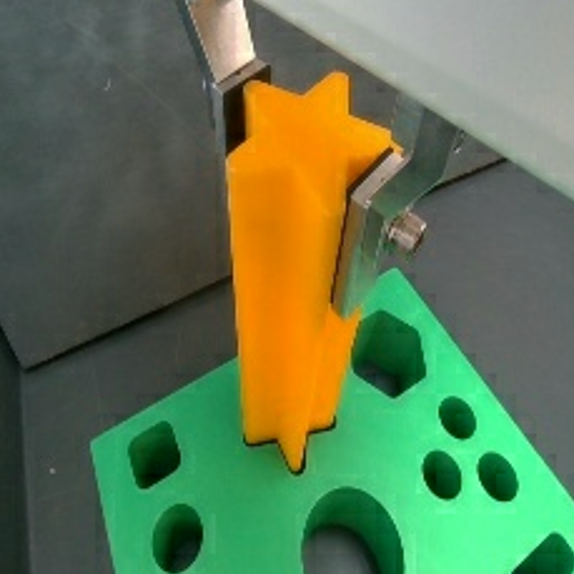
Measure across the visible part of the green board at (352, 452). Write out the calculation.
True size ≈ 25.5 cm
Opposite edges: (93, 452), (535, 452)
Size in pixels = 535 - 93 = 442 px
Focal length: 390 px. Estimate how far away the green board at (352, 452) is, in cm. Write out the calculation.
Distance from the camera = focal length × true size / size in pixels = 390 × 25.5 / 442 = 22.5 cm
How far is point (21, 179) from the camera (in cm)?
28.9
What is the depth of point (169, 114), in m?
0.318
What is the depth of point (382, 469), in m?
0.221
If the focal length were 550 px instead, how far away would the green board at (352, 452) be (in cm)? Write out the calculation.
Distance from the camera = focal length × true size / size in pixels = 550 × 25.5 / 442 = 31.7 cm
